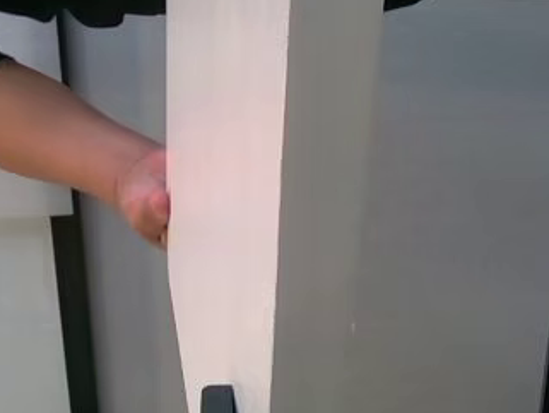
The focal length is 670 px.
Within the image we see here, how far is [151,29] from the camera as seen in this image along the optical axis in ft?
3.775

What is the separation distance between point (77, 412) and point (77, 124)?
34.68 inches

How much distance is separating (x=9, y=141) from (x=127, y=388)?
837 millimetres

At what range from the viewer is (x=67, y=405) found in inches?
50.62

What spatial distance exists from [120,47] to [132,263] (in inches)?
15.39

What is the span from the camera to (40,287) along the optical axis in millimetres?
1215

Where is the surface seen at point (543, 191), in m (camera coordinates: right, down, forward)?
(0.541, -0.030, 1.399)

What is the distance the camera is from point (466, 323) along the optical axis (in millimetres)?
1438

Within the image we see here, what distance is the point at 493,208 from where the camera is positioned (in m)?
1.383

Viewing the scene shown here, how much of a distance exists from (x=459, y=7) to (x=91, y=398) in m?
1.015

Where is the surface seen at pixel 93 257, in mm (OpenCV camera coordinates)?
(-337, 96, 1225)

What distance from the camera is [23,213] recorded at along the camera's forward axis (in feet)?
3.832

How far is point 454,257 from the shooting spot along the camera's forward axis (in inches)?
54.82

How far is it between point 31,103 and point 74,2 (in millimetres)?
110

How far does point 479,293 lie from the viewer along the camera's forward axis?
56.16 inches

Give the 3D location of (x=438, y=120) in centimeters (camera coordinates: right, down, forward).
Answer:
(31.1, -16.2, 131.2)

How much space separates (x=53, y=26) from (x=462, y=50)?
739mm

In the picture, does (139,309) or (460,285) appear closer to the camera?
(139,309)

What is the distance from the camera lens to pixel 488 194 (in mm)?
1374
